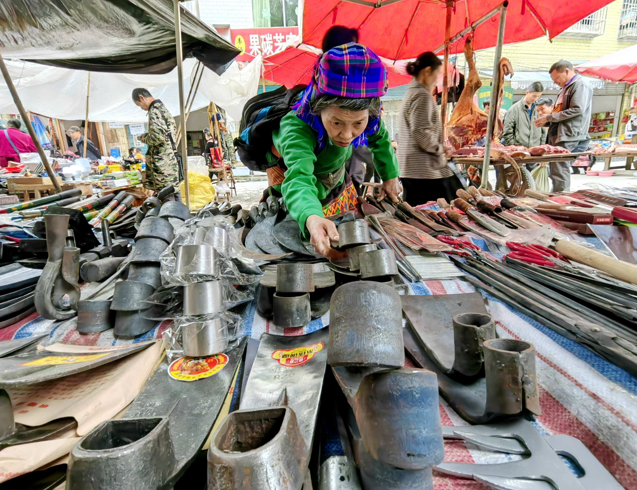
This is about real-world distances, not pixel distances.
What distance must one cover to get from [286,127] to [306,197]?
438 mm

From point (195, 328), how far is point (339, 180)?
4.58ft

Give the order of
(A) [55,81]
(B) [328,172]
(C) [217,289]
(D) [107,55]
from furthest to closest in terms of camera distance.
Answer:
(A) [55,81], (D) [107,55], (B) [328,172], (C) [217,289]

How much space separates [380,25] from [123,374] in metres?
6.06

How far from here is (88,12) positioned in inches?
109

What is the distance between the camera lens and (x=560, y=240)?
1522mm

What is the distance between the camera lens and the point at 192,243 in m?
1.29

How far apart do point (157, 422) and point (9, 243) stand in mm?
1898

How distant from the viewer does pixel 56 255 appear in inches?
49.9

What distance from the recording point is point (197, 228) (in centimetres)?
143

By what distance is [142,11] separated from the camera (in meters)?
2.96

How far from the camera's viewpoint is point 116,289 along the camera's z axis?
1.14 metres

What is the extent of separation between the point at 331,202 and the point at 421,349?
4.44 feet

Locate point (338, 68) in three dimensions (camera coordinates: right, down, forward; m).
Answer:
(0.08, -0.68, 1.41)

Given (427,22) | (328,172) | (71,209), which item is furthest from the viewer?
(427,22)

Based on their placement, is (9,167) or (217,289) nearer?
(217,289)

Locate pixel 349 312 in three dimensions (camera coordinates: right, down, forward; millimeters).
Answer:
(55, 121, 608)

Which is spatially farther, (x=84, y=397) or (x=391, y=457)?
(x=84, y=397)

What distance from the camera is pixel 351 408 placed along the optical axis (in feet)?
2.35

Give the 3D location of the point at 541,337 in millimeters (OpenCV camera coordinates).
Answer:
(671, 281, 1044)

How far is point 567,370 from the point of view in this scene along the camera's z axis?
0.87 metres

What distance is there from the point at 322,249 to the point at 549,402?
0.77 metres

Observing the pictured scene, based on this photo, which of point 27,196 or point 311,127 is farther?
point 27,196
